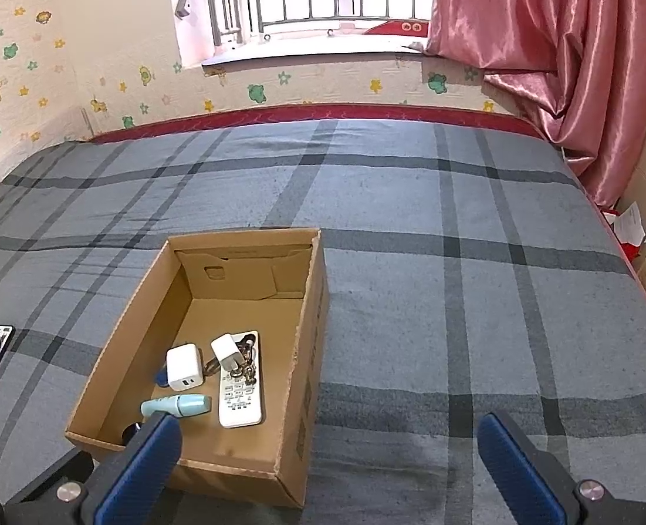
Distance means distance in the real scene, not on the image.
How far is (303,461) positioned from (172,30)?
160.0cm

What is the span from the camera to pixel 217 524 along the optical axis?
0.887 feet

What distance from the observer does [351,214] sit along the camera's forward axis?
657 millimetres

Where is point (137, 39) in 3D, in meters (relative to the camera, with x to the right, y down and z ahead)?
(-0.814, -1.020, 1.227)

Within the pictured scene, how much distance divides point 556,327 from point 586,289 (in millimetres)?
116

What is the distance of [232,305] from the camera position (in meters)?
0.508

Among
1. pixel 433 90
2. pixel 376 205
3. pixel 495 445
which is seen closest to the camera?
pixel 495 445

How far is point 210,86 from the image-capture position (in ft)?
4.420

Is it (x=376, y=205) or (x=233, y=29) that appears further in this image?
(x=233, y=29)

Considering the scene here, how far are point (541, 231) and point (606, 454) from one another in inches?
16.81

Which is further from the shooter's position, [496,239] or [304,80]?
[304,80]

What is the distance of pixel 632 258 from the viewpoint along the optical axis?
1.043m

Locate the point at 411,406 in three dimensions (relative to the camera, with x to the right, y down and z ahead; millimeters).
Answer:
(97, 155, 362)

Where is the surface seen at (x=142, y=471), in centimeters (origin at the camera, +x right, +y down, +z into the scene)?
(-5.2, 5.6, 7.9)

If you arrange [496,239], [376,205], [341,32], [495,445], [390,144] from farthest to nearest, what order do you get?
[341,32]
[390,144]
[376,205]
[496,239]
[495,445]

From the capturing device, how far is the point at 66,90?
4.348 feet

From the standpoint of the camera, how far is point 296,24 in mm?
1628

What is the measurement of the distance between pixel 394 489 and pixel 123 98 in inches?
72.17

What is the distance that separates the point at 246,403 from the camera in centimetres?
35.6

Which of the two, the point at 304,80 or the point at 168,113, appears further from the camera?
the point at 168,113

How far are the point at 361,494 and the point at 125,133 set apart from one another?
1766mm

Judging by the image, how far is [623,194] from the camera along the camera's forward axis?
1118mm

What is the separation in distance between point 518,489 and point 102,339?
56.9 centimetres
